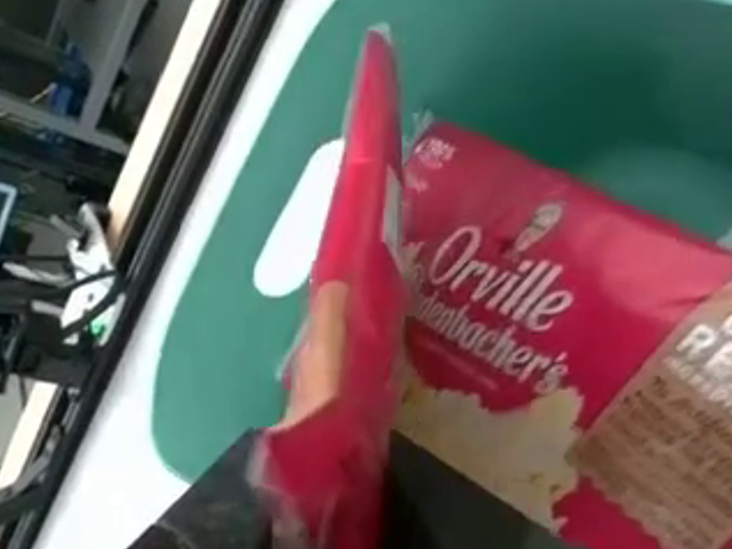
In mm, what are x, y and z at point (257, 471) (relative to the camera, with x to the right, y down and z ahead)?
(-12, 22, 82)

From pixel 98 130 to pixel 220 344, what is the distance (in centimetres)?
262.1

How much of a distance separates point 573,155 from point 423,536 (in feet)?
0.734

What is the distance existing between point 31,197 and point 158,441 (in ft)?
8.472

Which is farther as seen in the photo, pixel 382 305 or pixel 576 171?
pixel 576 171

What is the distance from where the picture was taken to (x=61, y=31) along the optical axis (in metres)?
3.102

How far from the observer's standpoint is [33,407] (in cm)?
73.1

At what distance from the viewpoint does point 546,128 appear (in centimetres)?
27.1

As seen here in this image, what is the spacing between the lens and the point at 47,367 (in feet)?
1.898

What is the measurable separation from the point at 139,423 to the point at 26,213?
2.342 m

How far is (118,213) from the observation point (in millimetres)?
679

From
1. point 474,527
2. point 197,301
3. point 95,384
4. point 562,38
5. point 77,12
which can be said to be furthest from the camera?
point 77,12

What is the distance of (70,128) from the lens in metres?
2.582

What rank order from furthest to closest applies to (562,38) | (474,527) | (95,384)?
(95,384) > (562,38) > (474,527)

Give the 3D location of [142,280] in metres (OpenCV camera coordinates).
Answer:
(-0.178, 0.004, 0.575)

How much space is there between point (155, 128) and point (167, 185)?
0.101m

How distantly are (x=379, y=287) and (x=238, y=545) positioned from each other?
0.038m

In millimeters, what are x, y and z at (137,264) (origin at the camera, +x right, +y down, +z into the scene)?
(-182, -9, 577)

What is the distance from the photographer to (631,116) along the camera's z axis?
9.81 inches

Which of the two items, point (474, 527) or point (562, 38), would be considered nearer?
point (474, 527)

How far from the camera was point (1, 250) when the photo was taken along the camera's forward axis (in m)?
2.552

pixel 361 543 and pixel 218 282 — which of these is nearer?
pixel 361 543

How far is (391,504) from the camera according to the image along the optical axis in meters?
0.088
